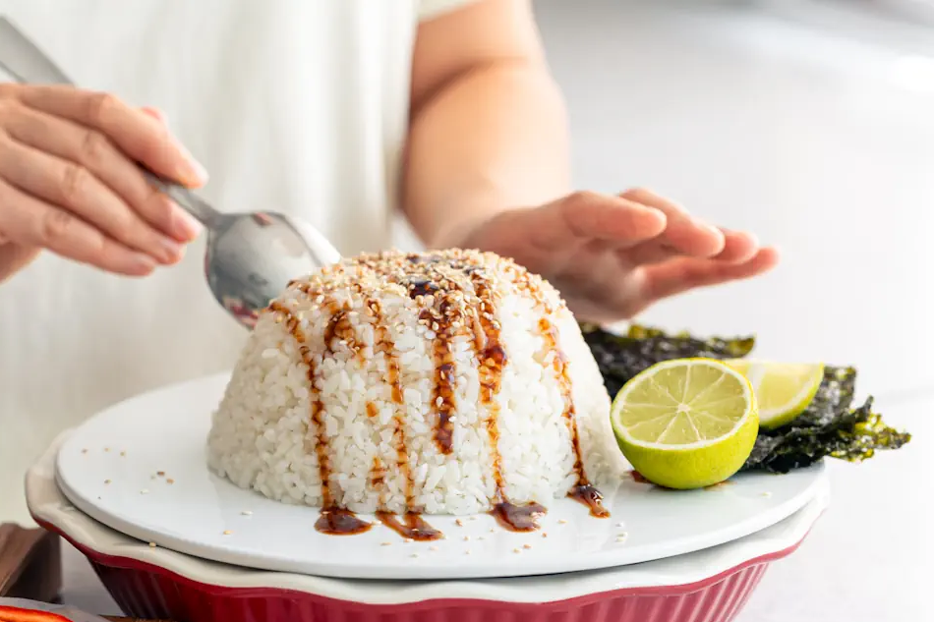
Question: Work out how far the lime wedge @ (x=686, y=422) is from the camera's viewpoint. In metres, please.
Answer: Around 0.648 metres.

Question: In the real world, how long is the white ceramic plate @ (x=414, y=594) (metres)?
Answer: Around 0.249 metres.

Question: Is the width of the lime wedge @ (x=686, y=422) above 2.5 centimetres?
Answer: Yes.

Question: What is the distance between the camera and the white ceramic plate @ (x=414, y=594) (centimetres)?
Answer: Around 55.6 centimetres.

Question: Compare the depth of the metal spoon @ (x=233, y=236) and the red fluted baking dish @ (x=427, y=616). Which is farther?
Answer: The metal spoon.

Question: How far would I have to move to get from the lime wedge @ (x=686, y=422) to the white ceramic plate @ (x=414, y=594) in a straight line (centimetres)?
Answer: Around 14.8 centimetres.

